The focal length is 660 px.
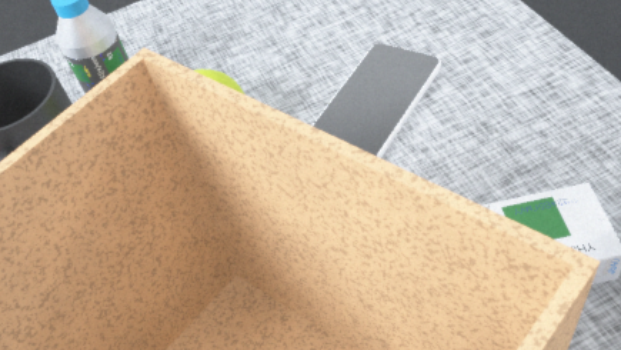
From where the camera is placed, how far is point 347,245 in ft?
1.178

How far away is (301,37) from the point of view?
72.5 cm

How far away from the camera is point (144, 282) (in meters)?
0.442

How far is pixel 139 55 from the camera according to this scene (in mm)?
372

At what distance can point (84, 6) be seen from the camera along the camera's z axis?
0.621m

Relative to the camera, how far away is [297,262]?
0.424 metres

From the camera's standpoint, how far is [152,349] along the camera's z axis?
0.478 metres

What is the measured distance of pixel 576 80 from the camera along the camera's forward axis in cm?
62.3

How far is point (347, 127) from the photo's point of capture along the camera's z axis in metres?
0.614
